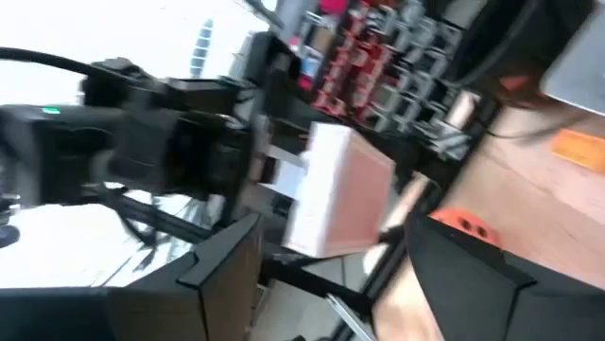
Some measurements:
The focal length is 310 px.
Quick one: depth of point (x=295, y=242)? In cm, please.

15.3cm

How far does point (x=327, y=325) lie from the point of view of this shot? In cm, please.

290.2cm

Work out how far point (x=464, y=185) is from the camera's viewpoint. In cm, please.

56.4cm

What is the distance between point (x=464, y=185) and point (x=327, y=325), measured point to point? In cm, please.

274.7cm

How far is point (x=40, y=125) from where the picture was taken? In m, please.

0.170m

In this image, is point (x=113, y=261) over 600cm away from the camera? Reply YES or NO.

NO

